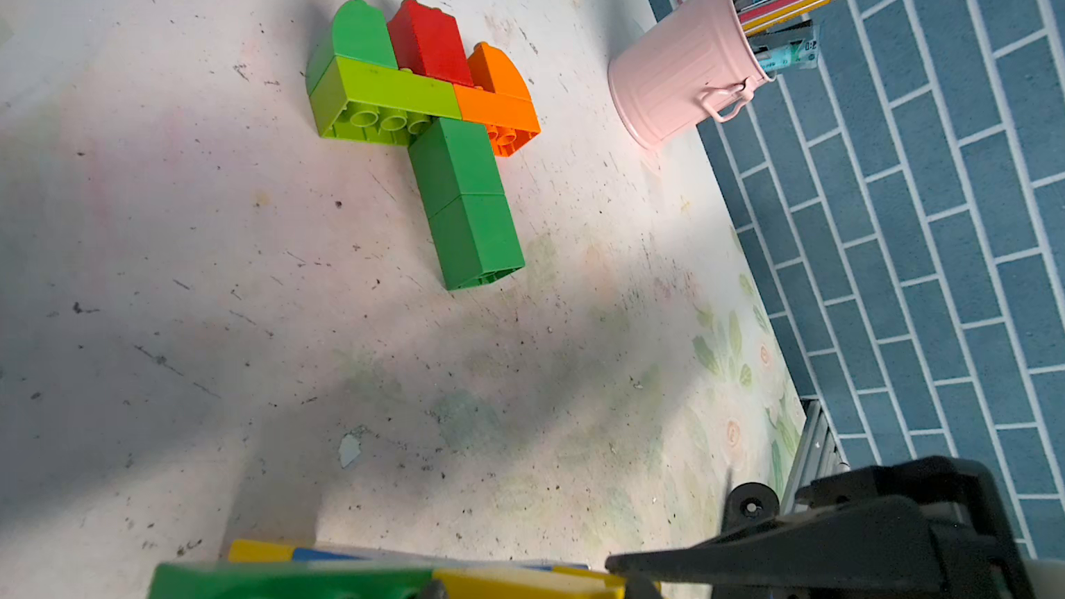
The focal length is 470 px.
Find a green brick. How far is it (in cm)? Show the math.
Pixel: (478, 249)
Opposite edges: (436, 249), (514, 229)
Size in the image = √((514 − 436)² + (249 − 229)²) = 81 px
Actual size ≈ 4.4 cm
Distance = focal length × actual size / size in the image = 470 × 4.4 / 81 = 25.5 cm
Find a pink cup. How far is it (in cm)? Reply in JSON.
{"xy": [691, 70], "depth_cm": 39.6}
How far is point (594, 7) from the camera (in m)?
0.450
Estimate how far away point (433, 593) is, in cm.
8.7
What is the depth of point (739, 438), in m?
0.469
